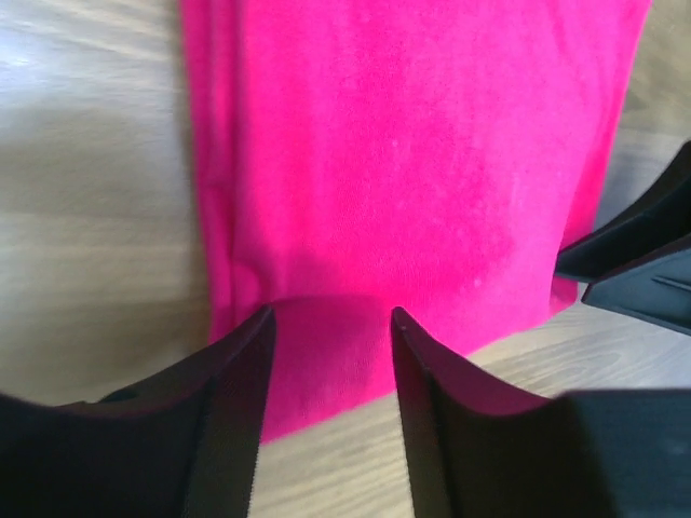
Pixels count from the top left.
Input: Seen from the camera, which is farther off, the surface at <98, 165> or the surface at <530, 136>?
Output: surface at <530, 136>
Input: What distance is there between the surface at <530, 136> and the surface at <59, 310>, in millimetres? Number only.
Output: 218
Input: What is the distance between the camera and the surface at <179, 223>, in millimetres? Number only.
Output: 139
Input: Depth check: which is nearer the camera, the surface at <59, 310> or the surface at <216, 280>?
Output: surface at <59, 310>
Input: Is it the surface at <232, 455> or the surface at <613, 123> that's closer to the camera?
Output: surface at <232, 455>
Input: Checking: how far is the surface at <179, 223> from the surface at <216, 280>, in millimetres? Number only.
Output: 22
